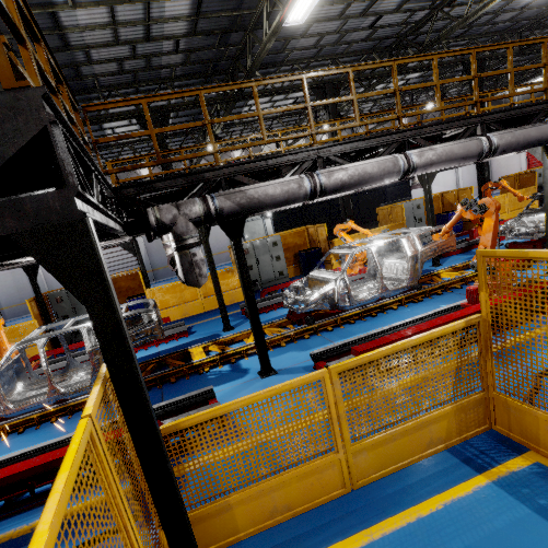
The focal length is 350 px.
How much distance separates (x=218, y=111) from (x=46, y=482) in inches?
682

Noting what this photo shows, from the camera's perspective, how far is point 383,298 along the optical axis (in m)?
9.56

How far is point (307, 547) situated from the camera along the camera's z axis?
126 inches

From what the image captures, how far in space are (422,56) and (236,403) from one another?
7.96 m

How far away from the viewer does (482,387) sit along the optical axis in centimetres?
433

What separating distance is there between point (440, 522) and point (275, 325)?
6.74 metres

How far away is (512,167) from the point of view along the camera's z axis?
3742cm

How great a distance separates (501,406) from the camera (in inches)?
167

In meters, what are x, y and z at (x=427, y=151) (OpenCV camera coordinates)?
(2.96, -2.36, 7.37)

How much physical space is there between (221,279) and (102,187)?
409 inches

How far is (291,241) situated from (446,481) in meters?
14.2

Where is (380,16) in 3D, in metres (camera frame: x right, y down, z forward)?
(3.79, -9.34, 14.05)

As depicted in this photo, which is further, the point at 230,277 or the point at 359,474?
the point at 230,277

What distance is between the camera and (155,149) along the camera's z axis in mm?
6146

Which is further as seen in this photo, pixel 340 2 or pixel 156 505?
pixel 340 2

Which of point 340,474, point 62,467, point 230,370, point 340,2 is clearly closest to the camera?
point 62,467

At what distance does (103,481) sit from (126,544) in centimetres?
46

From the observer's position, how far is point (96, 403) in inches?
83.6

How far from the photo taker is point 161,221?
5696 mm

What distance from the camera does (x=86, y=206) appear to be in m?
2.65

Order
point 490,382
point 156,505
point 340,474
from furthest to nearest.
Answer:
point 490,382, point 340,474, point 156,505

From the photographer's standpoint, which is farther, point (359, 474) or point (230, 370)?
point (230, 370)

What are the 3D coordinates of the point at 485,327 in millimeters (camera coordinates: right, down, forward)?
(2395, 639, 4180)
